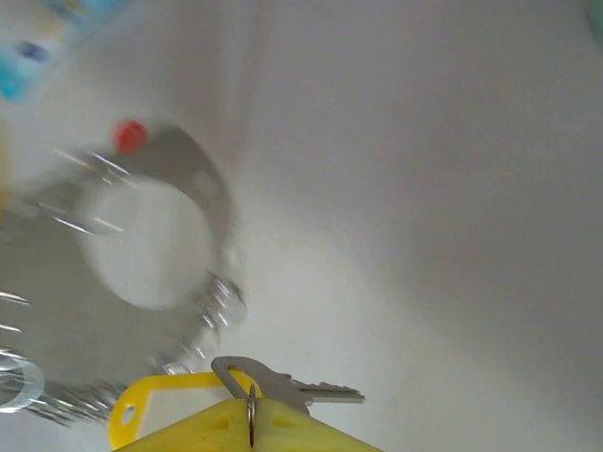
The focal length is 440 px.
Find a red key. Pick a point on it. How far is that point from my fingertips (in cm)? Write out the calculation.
Where the fingertips would meet: pixel (251, 422), depth ≈ 9.4 cm
Red key: pixel (128, 136), depth ≈ 34.5 cm
Forward = object depth - fingertip depth = 34.5 - 9.4 = 25.1 cm
Right of the fingertips ≈ -9.4 cm
Down from the fingertips ≈ -13.7 cm
Distance = √(forward² + right² + down²) = √(25.1² + (-9.4)² + (-13.7)²) = 30.1 cm
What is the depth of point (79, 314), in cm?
29.0
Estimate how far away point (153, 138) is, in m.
0.34
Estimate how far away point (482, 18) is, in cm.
32.2
